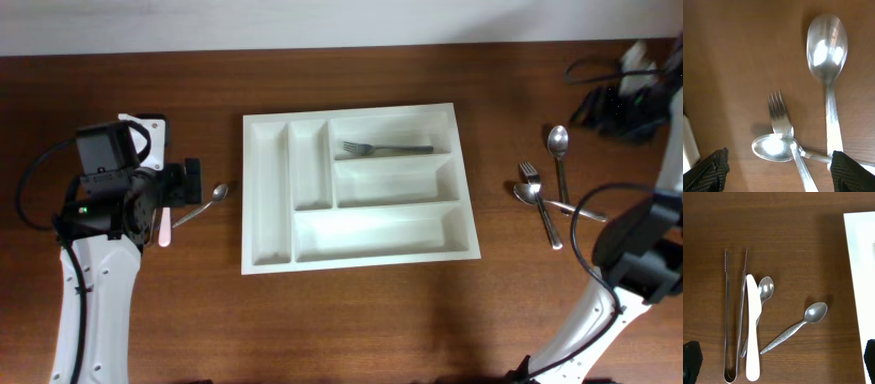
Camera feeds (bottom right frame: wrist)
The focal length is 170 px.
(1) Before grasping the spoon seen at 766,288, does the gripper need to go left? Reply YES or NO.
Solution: YES
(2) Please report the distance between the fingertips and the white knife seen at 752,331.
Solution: 20.8 centimetres
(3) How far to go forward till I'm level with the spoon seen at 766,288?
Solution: 19.2 centimetres
